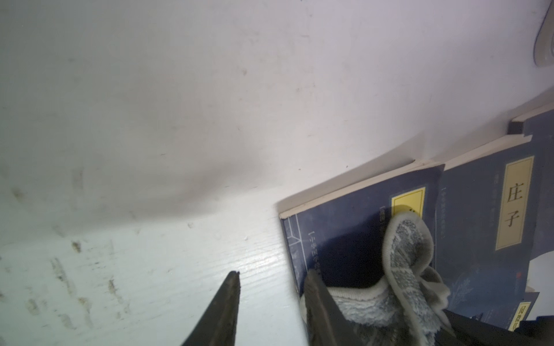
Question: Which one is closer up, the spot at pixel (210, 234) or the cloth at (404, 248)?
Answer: Closer: the spot at pixel (210, 234)

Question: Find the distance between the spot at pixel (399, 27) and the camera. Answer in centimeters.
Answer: It's about 13.5 centimeters away.

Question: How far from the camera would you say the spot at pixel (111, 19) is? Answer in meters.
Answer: It's roughly 0.088 meters from the lens.

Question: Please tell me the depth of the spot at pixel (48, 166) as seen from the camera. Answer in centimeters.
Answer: About 9.1 centimeters from the camera.

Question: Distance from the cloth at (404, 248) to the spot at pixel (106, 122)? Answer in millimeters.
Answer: Around 211 millimeters.

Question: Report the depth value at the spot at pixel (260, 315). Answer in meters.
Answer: It's 0.144 meters away.

